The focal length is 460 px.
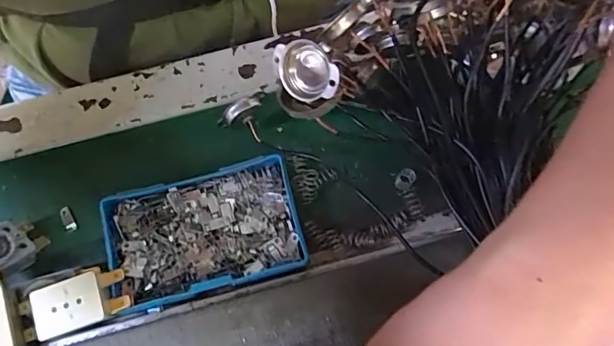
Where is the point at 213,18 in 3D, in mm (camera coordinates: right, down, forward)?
(-68, -113, 336)

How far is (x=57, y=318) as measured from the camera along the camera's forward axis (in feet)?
0.830

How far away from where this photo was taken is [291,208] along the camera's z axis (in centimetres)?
27.8

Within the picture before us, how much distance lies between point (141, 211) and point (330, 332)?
0.136m

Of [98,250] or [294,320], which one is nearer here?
[294,320]

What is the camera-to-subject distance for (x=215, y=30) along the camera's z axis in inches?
13.38

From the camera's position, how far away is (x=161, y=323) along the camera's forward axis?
0.259 metres

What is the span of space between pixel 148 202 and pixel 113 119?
0.070m

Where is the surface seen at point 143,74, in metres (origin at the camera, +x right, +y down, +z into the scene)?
(-0.114, -0.069, 0.322)

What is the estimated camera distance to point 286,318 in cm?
25.8

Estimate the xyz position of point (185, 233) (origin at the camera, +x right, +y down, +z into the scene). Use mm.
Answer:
(-76, 38, 289)

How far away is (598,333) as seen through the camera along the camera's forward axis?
146mm

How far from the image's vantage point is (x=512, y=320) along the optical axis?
146 mm

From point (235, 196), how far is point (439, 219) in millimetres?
133

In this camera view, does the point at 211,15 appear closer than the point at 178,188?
No

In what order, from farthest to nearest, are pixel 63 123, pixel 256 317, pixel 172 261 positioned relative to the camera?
pixel 63 123 → pixel 172 261 → pixel 256 317

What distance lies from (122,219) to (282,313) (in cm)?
11.4

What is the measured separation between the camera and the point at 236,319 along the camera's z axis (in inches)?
10.15

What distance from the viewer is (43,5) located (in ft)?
0.928

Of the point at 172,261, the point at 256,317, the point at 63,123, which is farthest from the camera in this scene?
the point at 63,123

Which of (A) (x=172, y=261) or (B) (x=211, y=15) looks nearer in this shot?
(A) (x=172, y=261)

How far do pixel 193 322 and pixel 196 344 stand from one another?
0.012 metres

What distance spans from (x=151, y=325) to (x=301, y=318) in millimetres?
84
